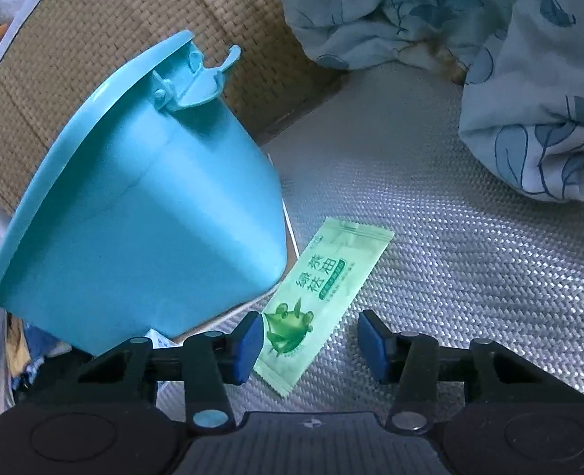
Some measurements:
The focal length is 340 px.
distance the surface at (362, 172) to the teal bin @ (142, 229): 6 inches.
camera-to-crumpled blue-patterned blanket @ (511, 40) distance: 5 inches.
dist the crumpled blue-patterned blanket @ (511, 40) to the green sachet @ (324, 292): 7 inches.
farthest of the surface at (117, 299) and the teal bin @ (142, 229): The surface at (117, 299).
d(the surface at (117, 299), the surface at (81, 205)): 3 inches.
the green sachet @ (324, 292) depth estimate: 7 inches.
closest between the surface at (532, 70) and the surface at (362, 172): The surface at (532, 70).
